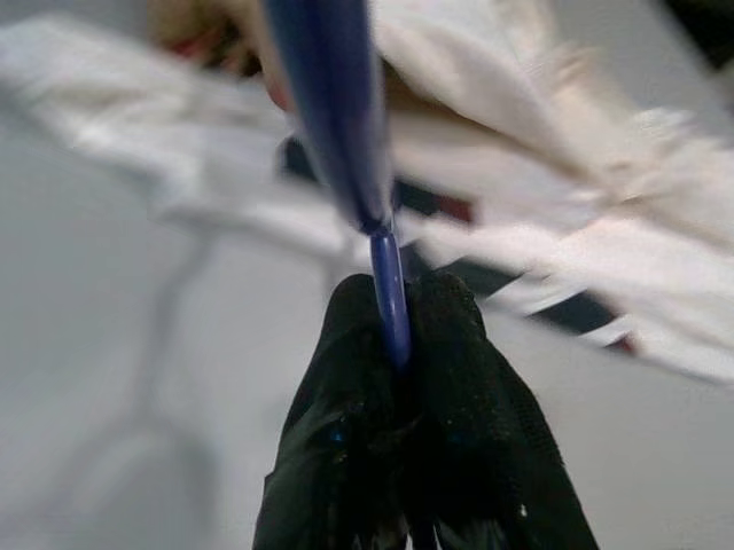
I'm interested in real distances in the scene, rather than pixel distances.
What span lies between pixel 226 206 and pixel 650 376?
9.95 inches

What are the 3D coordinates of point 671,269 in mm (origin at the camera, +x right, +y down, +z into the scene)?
(195, 1, 297)

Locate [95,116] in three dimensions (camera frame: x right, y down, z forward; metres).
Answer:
(-0.110, -0.062, 0.187)

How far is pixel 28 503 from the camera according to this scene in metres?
0.13

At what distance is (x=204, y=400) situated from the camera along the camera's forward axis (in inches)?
6.42

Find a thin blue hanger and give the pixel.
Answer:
(334, 103)

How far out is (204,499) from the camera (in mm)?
150

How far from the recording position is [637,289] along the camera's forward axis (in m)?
0.28

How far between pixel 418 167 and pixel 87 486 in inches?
7.42

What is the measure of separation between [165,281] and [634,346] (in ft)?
0.83

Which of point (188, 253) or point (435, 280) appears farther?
point (188, 253)

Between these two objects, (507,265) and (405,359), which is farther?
(507,265)

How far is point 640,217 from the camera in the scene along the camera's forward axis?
300 millimetres

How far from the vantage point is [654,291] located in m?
0.28

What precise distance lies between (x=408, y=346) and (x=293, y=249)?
139mm

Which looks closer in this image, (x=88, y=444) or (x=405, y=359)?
(x=405, y=359)

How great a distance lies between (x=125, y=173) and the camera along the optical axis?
184 millimetres

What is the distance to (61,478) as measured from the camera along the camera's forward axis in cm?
13.9
